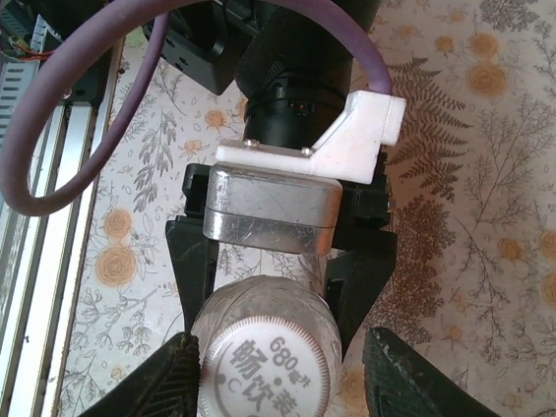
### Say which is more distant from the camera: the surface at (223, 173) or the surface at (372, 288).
the surface at (372, 288)

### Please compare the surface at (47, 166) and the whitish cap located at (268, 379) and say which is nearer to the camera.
the whitish cap located at (268, 379)

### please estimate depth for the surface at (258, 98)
about 20.6 cm

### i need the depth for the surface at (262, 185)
about 11.4 cm

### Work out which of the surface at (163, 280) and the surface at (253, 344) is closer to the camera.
the surface at (253, 344)

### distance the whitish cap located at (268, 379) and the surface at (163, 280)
about 28.4 cm

